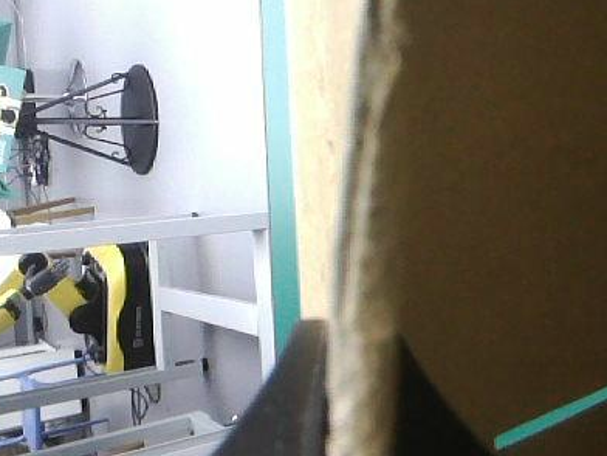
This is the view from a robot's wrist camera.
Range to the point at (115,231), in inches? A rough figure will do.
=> 85 inches
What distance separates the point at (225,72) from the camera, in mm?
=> 2937 millimeters
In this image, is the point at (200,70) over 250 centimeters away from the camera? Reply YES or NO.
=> YES
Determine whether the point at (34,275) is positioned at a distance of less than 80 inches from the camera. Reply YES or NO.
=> NO
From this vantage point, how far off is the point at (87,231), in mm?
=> 2110 millimeters
